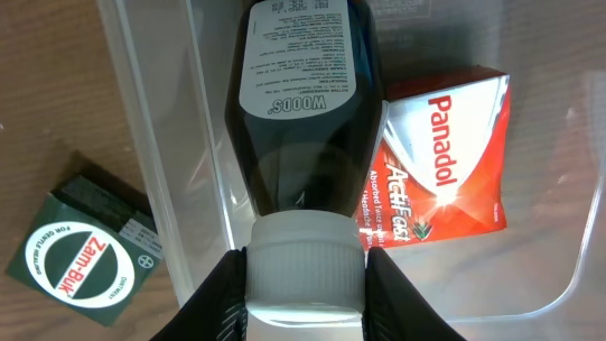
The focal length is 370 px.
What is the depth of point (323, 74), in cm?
10.4
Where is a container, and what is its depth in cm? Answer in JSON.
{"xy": [546, 279], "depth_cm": 20.9}
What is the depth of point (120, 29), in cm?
16.7
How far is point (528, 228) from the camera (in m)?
0.197
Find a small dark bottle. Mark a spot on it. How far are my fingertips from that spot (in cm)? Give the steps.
Where the fingertips would meet: at (292, 268), depth ~ 9.5 cm
Small dark bottle: at (305, 103), depth ~ 9.9 cm
Forward = object depth - fingertip depth = 9.9 - 9.5 = 0.4 cm
Right of the fingertips ~ 0.3 cm
Down from the fingertips ~ -4.4 cm
Total distance = sqrt(forward**2 + right**2 + down**2) = sqrt(0.4**2 + 0.3**2 + (-4.4)**2) = 4.4 cm
